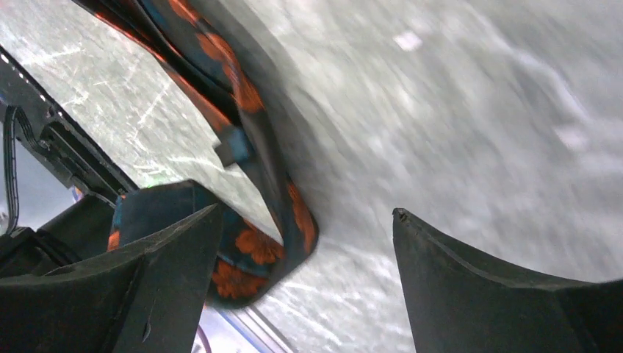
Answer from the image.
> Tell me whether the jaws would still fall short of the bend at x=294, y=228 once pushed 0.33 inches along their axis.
yes
